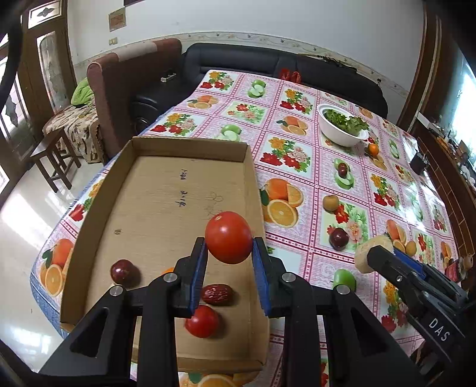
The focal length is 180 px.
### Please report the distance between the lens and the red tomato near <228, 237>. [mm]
around 108 mm

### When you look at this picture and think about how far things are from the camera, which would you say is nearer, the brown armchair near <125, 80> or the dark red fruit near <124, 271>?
the dark red fruit

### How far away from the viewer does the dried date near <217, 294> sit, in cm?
around 15.9 cm

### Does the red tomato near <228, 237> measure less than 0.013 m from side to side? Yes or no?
no

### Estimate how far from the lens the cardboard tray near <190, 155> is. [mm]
around 304 mm

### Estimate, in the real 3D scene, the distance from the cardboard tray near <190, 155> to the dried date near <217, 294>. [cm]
around 22.5 cm

